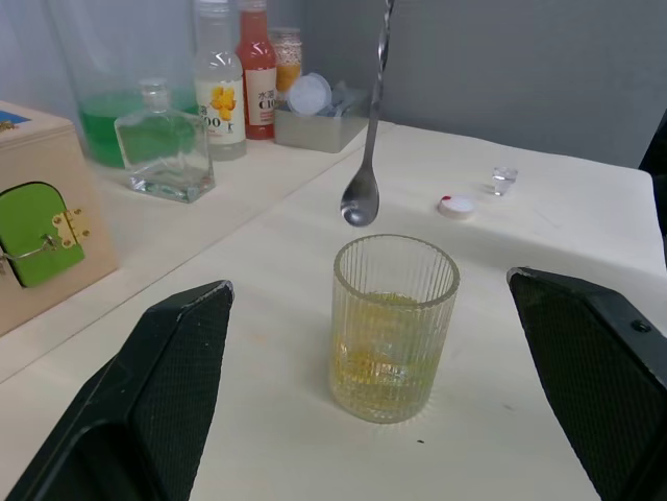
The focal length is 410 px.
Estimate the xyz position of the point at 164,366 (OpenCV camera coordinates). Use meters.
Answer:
(-0.026, 0.018, 0.064)

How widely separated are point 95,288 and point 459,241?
0.335m

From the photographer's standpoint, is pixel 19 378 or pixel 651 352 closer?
pixel 651 352

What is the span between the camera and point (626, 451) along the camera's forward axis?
6.3 centimetres

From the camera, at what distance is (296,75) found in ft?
2.215

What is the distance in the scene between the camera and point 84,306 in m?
0.322

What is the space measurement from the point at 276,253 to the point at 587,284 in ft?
1.075

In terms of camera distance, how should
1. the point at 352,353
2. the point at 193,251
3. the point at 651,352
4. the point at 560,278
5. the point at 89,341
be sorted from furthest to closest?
the point at 193,251 > the point at 89,341 > the point at 352,353 > the point at 560,278 > the point at 651,352

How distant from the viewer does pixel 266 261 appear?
0.379m

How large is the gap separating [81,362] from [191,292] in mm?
245

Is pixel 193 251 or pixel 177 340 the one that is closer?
pixel 177 340

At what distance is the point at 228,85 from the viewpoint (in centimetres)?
52.7

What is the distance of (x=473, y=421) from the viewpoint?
24.7cm

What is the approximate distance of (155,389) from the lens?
6.2 centimetres

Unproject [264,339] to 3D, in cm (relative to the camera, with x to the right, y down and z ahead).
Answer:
(-4.9, 6.3, 29.7)

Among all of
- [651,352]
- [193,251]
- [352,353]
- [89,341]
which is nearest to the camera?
[651,352]

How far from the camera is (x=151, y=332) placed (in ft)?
0.227

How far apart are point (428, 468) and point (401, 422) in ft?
0.101

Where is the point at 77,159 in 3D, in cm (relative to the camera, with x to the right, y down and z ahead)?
(-19.1, -6.9, 30.6)

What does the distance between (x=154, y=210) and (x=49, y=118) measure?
0.163 metres

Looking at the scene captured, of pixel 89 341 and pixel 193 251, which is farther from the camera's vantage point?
pixel 193 251

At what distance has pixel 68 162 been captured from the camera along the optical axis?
0.301 meters
